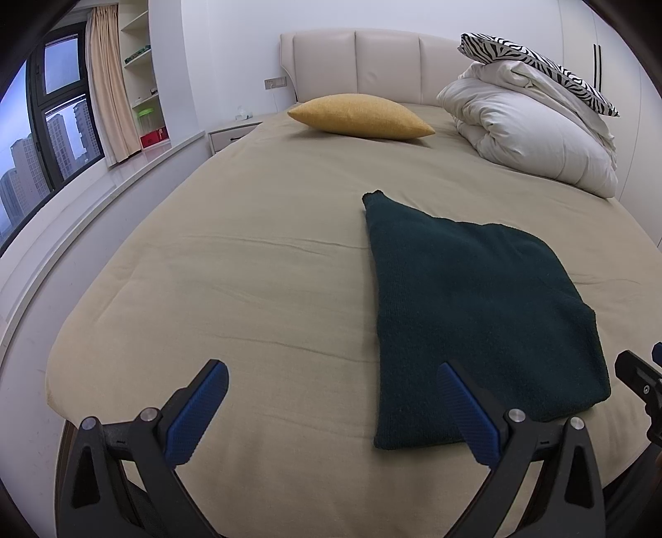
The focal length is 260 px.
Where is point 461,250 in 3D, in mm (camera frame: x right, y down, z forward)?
(136, -37, 238)

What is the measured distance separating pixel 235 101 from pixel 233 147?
5.467 feet

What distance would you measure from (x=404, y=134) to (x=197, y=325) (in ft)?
2.275

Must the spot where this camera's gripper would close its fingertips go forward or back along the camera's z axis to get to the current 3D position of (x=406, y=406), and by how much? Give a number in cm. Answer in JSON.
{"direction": "forward", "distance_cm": 2.9}

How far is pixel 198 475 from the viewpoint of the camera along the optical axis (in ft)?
0.423

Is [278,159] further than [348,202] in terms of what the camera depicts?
Yes

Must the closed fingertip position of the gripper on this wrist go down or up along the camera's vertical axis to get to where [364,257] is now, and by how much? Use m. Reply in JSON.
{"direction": "up", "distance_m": 0.066}

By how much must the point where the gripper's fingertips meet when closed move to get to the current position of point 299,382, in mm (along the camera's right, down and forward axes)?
(-24, 40, 54)

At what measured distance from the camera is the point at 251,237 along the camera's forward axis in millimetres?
317

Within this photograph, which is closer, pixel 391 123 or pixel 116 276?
pixel 116 276

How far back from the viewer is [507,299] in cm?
19.8

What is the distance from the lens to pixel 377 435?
146mm

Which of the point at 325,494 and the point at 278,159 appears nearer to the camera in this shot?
the point at 325,494

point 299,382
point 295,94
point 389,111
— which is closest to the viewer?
point 299,382

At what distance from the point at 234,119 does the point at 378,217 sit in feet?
7.459

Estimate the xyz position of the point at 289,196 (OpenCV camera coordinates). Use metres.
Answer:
(-0.066, -0.145, 0.389)

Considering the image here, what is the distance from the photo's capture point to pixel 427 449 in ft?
0.466

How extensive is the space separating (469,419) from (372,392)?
109 millimetres

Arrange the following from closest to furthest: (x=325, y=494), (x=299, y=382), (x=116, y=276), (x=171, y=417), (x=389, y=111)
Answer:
(x=171, y=417)
(x=325, y=494)
(x=299, y=382)
(x=116, y=276)
(x=389, y=111)

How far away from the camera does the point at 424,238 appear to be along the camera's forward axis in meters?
0.247

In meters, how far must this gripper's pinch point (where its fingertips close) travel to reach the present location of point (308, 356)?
0.075

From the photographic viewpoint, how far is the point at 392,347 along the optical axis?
190 mm

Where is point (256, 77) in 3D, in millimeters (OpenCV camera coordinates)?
(-627, -1769, 1548)

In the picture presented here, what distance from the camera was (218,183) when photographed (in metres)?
0.465

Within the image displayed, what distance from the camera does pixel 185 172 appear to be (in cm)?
147.8

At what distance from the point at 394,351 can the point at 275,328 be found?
104mm

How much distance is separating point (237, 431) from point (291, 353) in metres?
0.079
